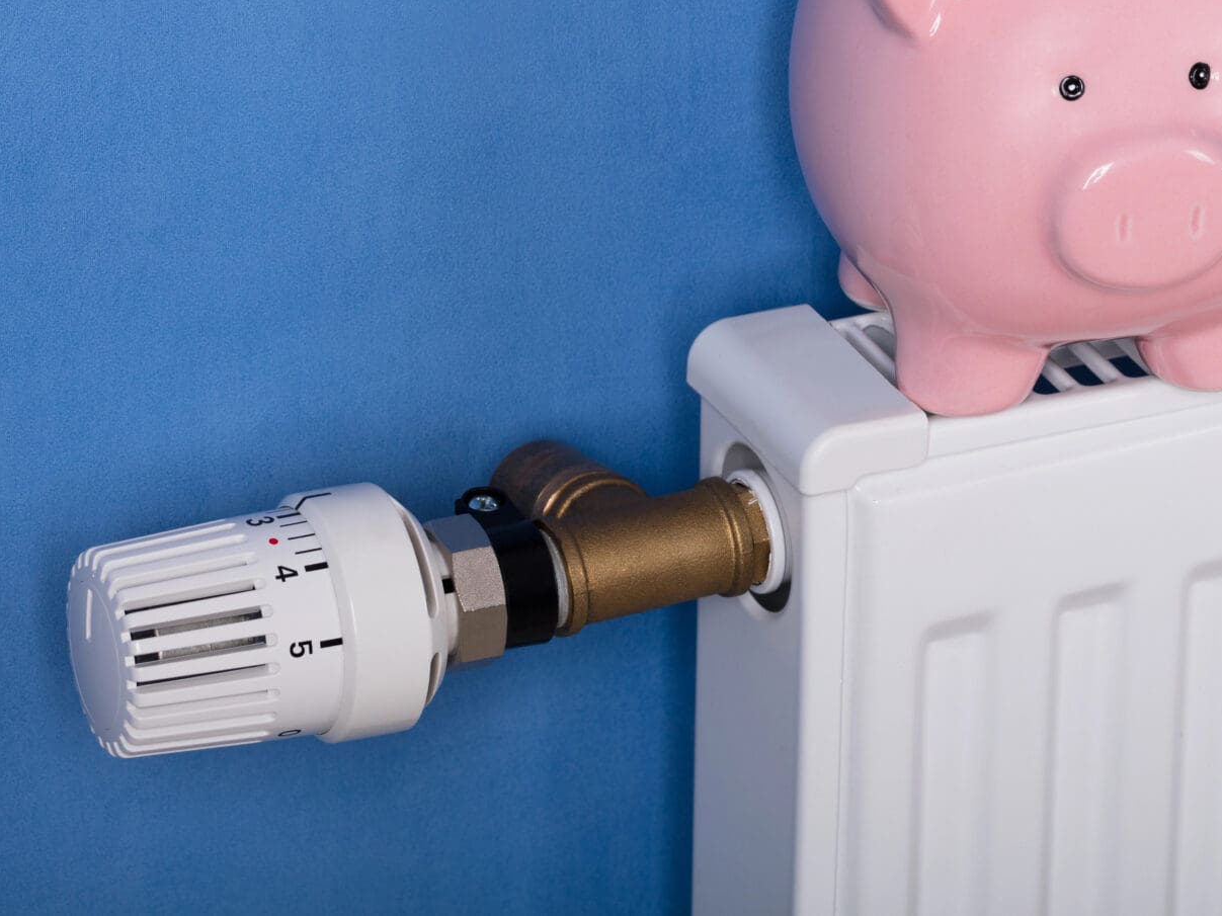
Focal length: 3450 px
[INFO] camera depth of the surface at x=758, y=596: 0.790 meters.
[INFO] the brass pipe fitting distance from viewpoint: 0.773 meters.
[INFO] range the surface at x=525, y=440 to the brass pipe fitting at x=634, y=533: 0.060 meters.
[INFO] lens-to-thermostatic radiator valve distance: 0.739 meters.
